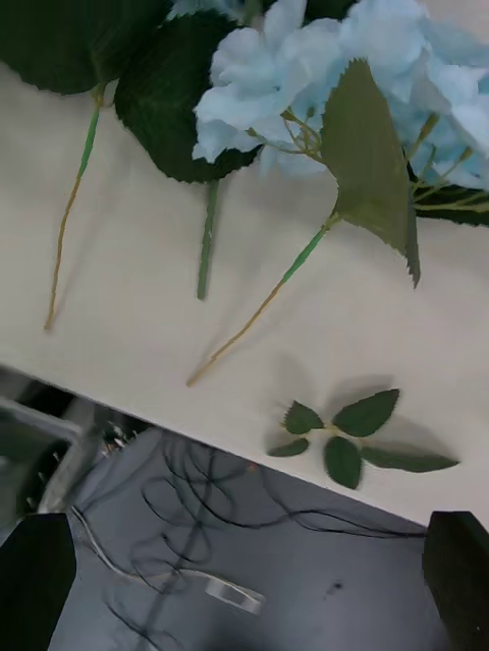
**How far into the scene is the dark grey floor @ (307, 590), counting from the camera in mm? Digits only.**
1499

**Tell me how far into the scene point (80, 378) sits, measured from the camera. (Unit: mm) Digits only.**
370

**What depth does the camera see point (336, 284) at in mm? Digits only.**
279

